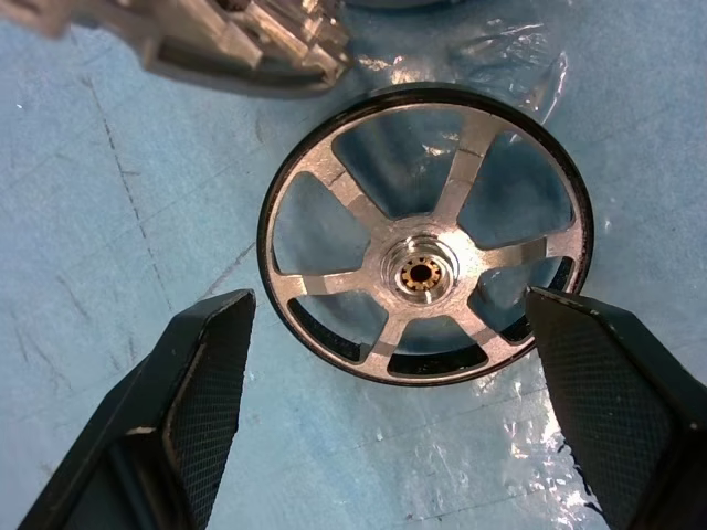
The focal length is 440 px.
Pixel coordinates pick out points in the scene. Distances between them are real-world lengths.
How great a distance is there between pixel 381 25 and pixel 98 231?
0.126 m

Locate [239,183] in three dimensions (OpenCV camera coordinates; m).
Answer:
(-0.038, -0.029, 0.145)

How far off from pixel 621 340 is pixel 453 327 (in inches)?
2.65

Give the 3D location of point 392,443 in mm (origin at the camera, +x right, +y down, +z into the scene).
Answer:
(14, 62, 153)

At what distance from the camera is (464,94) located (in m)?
0.105

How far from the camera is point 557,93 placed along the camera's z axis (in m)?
0.114

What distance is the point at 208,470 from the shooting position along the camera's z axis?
73 mm

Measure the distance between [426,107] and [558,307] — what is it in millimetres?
57

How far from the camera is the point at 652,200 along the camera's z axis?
4.48 inches

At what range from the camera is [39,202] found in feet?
0.547

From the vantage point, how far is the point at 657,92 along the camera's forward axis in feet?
0.354

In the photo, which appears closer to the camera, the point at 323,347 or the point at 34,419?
the point at 323,347

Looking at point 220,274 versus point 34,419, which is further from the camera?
point 34,419

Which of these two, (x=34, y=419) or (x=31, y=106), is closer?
(x=31, y=106)

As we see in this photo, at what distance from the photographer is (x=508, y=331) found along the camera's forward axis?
13.0cm

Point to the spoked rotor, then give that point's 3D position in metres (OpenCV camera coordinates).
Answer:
[425, 234], at (0.018, -0.009, 0.109)

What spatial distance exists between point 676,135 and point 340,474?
153 millimetres

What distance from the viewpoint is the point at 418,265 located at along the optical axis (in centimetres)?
11.2
